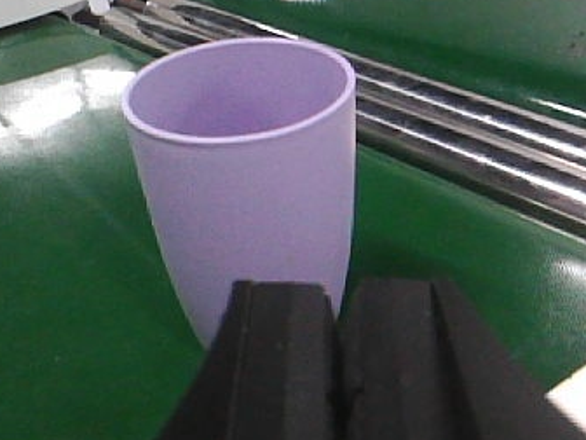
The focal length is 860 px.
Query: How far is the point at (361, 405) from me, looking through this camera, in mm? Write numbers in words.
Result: Ninety-three millimetres.
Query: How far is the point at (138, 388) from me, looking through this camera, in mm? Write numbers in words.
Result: Three hundred nineteen millimetres.
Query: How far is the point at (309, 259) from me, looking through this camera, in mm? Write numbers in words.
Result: Two hundred eighty-six millimetres.
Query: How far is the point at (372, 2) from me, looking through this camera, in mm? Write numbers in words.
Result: Six hundred four millimetres.
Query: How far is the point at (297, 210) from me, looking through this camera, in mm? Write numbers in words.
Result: Two hundred seventy millimetres.
